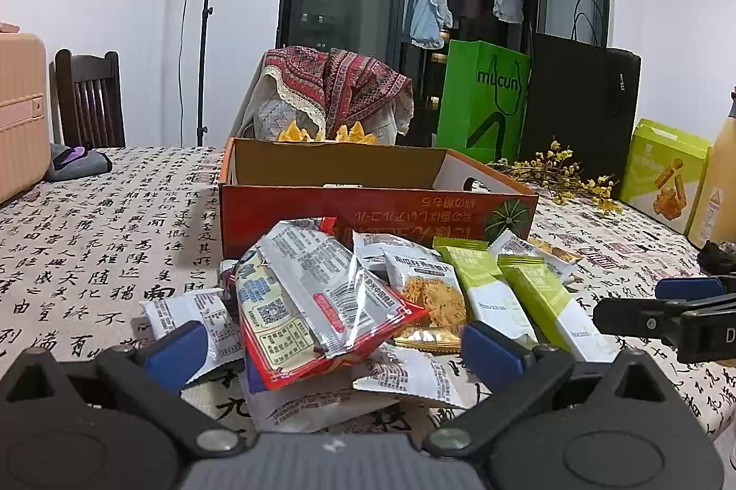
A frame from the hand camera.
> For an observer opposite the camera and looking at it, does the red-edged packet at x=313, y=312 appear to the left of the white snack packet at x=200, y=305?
Yes
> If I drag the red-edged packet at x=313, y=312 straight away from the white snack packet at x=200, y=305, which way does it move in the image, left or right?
Right
